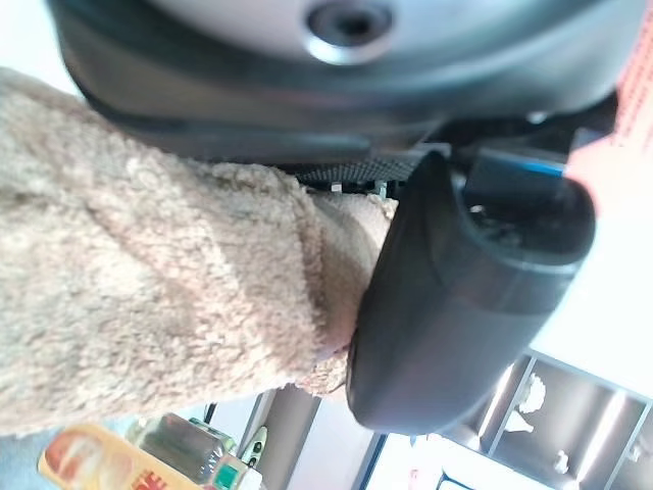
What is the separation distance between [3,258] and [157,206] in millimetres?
31

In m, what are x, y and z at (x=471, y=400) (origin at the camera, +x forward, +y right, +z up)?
(0.079, 0.034, -0.037)

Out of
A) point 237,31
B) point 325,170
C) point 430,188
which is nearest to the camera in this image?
point 237,31

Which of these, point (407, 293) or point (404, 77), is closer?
point (404, 77)

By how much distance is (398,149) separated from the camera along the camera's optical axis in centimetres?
6.7

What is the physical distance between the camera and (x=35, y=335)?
0.07 meters

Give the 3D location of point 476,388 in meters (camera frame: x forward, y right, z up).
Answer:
(0.076, 0.033, -0.033)

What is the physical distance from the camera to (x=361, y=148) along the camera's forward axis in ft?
0.22

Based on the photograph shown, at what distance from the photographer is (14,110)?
68 millimetres

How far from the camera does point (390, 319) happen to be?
0.08 m

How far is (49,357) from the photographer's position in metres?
0.07

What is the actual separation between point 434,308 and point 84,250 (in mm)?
80

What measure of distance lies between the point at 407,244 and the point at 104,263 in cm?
7.1

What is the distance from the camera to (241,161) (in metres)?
0.08

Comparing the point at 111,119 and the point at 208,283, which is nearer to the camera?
the point at 111,119

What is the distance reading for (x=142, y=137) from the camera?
6.6cm

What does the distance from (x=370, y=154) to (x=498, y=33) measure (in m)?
0.03

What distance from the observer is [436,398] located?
0.266ft

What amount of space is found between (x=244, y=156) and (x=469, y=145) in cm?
5.1

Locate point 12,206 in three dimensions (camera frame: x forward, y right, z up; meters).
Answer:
(0.065, -0.070, 0.011)

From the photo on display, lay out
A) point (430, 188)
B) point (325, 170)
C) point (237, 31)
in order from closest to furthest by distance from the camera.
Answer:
1. point (237, 31)
2. point (430, 188)
3. point (325, 170)

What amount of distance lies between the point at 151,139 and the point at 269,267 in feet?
0.13

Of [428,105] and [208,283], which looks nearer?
[428,105]
